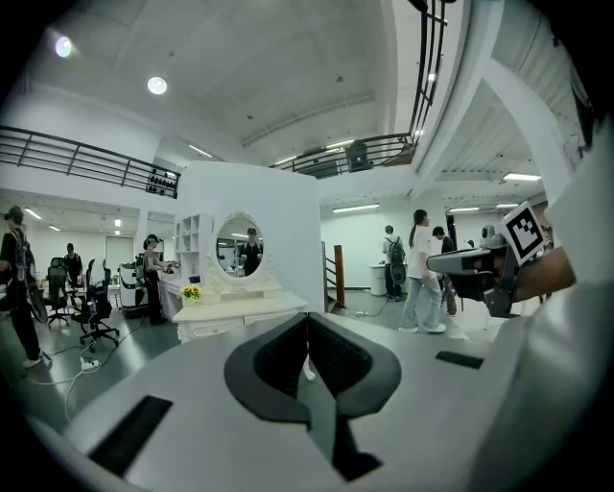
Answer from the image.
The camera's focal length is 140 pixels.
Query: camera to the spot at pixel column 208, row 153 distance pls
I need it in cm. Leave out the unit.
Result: 408.8
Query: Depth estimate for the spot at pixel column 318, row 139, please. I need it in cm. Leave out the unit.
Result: 541.8
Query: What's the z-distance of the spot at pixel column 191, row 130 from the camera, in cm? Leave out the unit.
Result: 321.3
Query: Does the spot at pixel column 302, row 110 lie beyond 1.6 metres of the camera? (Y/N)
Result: Y
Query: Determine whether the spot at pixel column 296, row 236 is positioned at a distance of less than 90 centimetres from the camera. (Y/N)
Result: N
